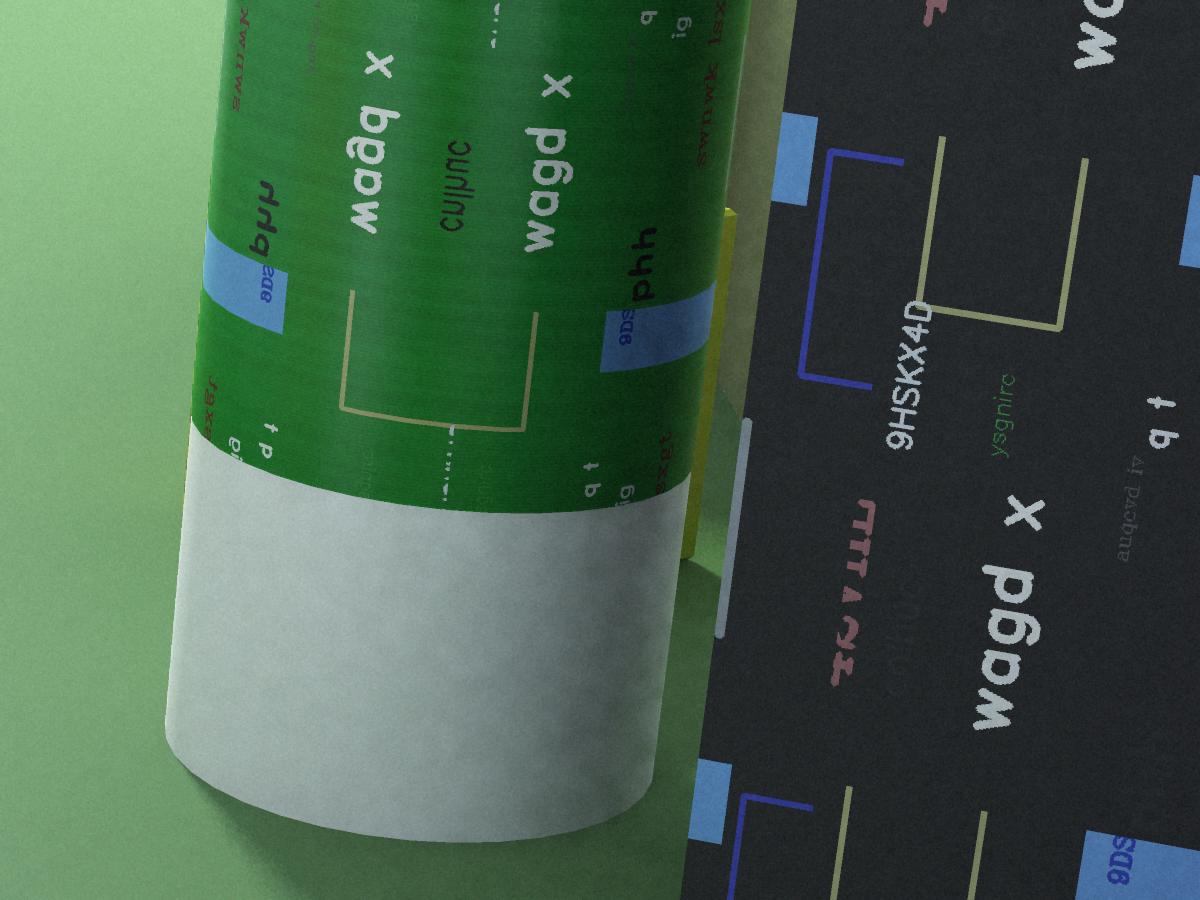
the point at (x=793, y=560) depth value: 36.0 cm
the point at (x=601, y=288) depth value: 40.3 cm
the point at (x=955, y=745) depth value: 36.1 cm
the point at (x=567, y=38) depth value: 39.2 cm
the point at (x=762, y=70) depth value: 60.5 cm
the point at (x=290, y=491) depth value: 41.0 cm
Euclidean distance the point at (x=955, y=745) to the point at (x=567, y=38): 8.9 cm
